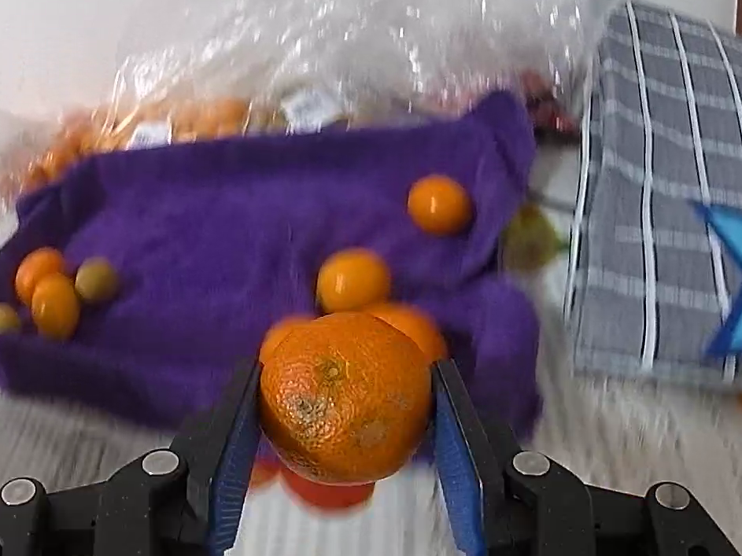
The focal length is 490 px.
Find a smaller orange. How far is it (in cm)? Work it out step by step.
Position in the image: (438, 204)
Edge pixels: (440, 174), (440, 234)
Span in pixels = 234 - 174 = 60 px
Actual span: about 3.3 cm
Distance from the camera = focal length * actual span / span in pixels = 490 * 3.3 / 60 = 26.9 cm
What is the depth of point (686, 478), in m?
0.138
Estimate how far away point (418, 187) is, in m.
0.270
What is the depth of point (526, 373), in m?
0.166
